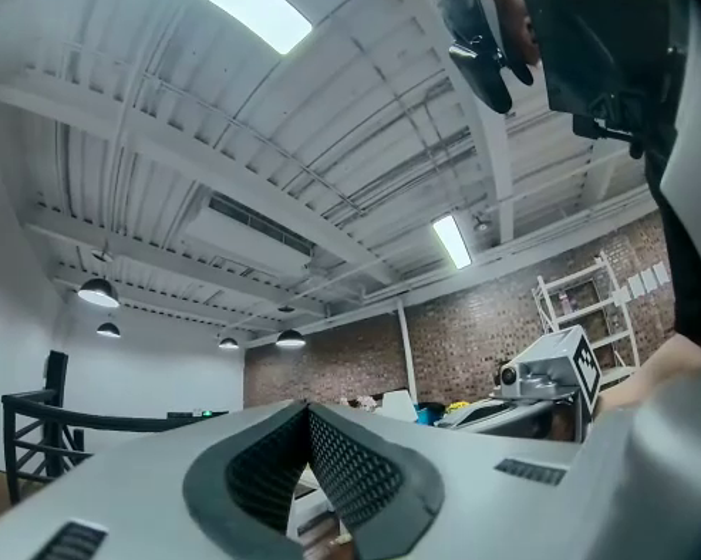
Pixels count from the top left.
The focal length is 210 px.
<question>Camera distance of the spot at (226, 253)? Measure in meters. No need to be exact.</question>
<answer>2.30 meters</answer>
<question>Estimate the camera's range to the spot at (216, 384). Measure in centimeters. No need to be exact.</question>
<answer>507 centimeters</answer>
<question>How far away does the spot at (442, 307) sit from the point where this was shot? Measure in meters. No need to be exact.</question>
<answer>3.72 meters</answer>
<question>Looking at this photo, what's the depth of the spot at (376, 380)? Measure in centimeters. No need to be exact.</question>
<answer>397 centimeters</answer>
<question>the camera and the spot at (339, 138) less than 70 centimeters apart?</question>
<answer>nope</answer>
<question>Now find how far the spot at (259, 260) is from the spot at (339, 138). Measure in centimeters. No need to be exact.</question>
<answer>168 centimeters</answer>
